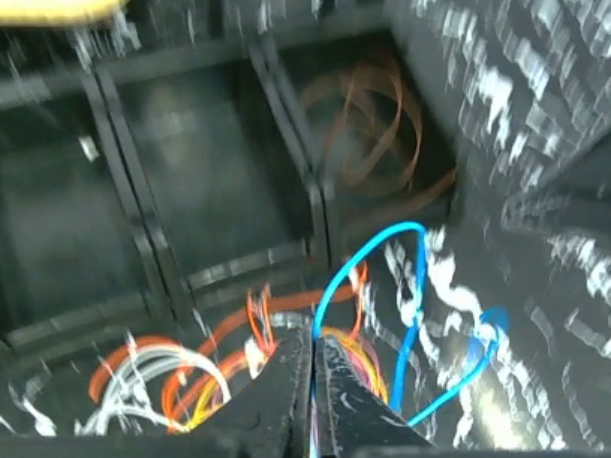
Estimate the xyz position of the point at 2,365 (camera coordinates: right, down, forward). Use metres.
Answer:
(-0.198, 0.090, 0.380)

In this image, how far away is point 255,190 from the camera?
19.24 inches

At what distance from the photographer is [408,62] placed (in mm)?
472

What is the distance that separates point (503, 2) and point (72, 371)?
544 mm

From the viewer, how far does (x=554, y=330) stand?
0.484 metres

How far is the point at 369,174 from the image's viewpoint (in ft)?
1.674

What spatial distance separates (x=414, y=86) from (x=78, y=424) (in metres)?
0.358

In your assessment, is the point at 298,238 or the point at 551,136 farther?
the point at 551,136

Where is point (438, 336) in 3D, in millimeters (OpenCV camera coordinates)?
(108, 87, 467)

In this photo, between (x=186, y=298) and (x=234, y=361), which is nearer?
(x=186, y=298)

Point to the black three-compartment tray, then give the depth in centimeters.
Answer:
(166, 282), 39.7 centimeters

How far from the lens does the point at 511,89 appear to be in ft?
1.887

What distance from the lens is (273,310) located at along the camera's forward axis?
0.455 meters

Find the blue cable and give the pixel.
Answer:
[420, 268]

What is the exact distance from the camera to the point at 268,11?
567mm

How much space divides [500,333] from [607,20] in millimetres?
384

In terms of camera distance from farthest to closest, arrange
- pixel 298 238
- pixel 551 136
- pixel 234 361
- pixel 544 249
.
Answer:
pixel 551 136
pixel 544 249
pixel 298 238
pixel 234 361

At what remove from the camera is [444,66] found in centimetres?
57.3

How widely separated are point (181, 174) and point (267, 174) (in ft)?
0.228
